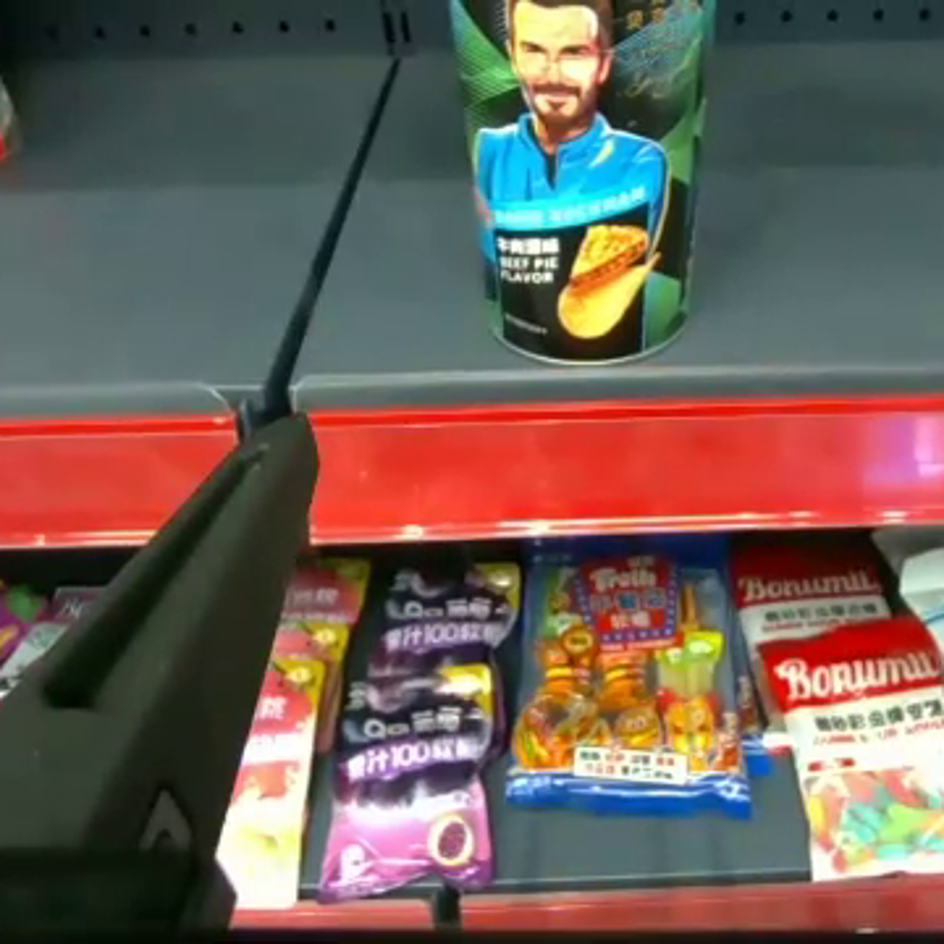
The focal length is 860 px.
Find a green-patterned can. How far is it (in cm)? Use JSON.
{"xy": [580, 66], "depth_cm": 18.9}
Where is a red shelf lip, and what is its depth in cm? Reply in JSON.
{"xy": [609, 468], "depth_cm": 23.6}
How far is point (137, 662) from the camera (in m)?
0.081
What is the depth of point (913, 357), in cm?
24.7
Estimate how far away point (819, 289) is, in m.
0.276
